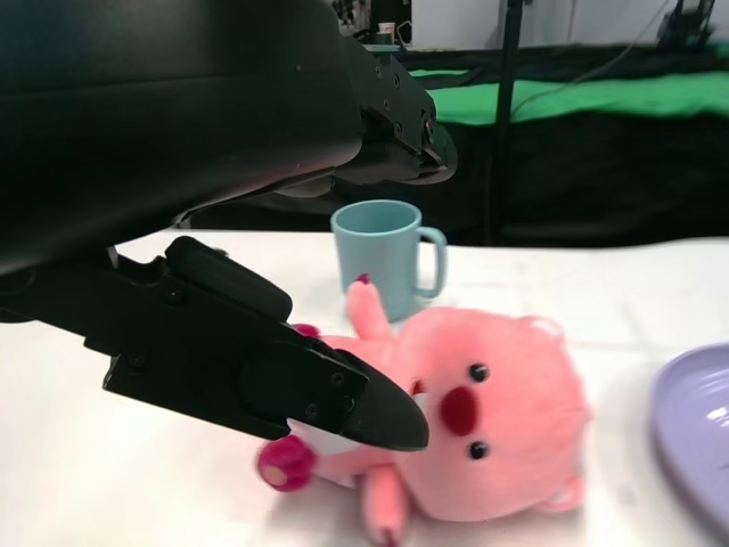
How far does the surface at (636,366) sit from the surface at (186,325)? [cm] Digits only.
36.9
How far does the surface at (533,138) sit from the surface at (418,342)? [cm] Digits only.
64.0
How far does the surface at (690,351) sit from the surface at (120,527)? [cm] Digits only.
39.4
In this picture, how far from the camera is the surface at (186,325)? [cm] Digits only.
8.8
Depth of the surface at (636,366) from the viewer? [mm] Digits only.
355
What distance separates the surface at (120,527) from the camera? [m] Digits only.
0.266
